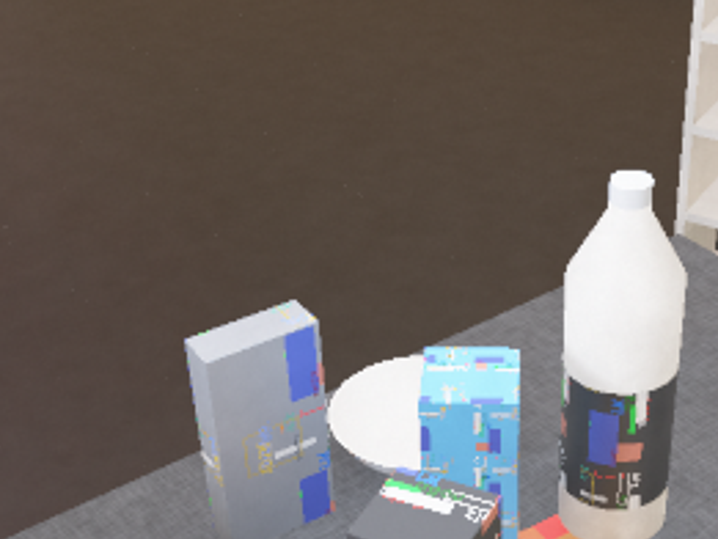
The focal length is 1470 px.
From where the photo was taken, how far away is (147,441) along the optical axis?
8.264 feet

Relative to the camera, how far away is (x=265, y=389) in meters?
1.131

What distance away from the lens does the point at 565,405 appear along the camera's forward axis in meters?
1.138

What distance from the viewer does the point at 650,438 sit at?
1119mm

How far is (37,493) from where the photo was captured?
2417 mm

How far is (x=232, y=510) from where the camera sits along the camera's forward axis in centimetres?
116.9
